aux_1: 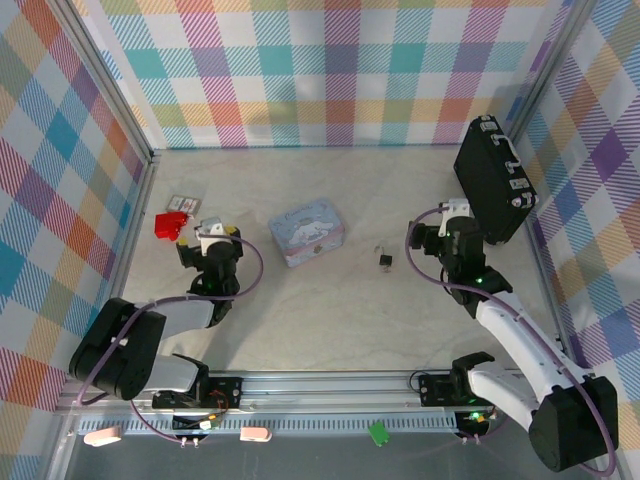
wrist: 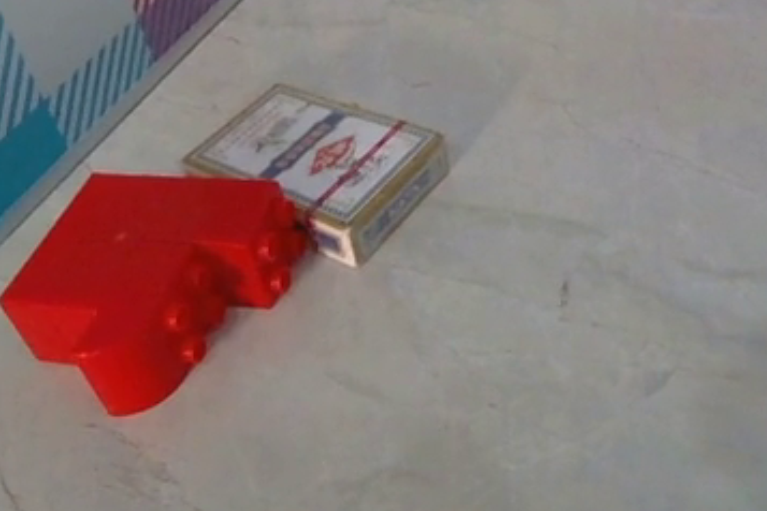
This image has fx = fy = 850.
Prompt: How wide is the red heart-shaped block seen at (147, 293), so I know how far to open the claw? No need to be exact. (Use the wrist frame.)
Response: It's about 89 mm across.

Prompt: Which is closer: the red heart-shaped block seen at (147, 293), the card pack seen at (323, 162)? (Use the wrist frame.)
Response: The red heart-shaped block sits closer.

